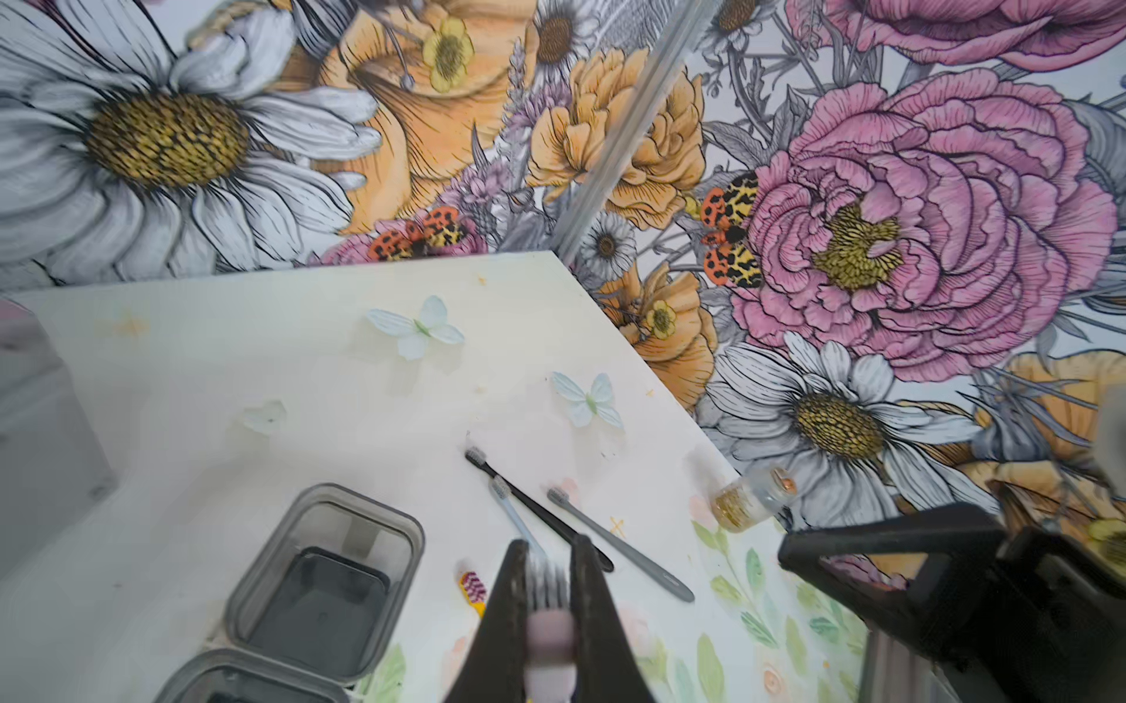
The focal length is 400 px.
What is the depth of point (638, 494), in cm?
48.2
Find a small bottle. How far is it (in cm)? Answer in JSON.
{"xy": [752, 499], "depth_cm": 48.2}
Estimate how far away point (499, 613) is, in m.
0.071
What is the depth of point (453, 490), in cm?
38.1
